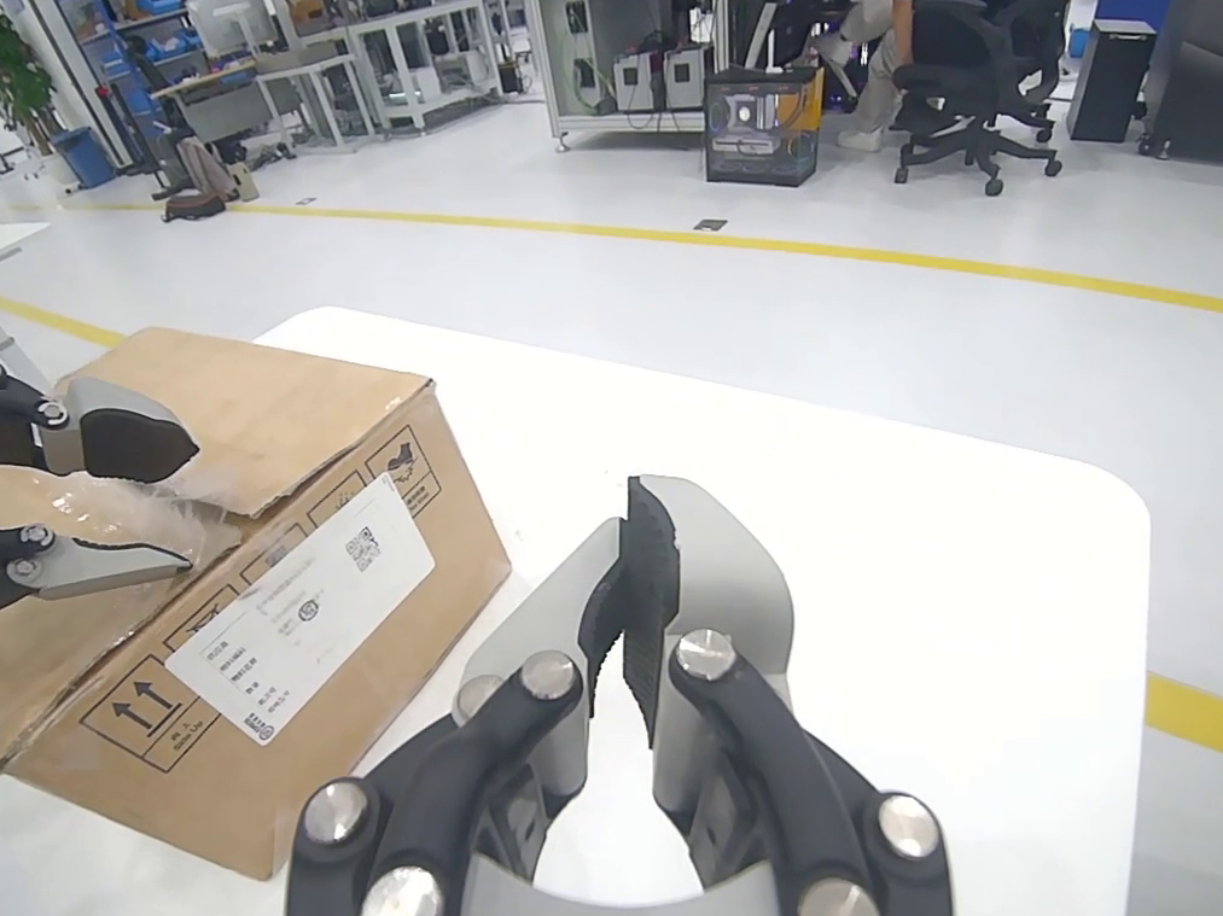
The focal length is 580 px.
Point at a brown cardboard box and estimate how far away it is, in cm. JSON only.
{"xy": [68, 696], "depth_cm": 20.9}
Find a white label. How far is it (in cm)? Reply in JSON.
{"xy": [287, 635], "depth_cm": 28.2}
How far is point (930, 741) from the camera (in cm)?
30.5
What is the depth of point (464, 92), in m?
4.11
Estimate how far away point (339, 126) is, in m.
4.14
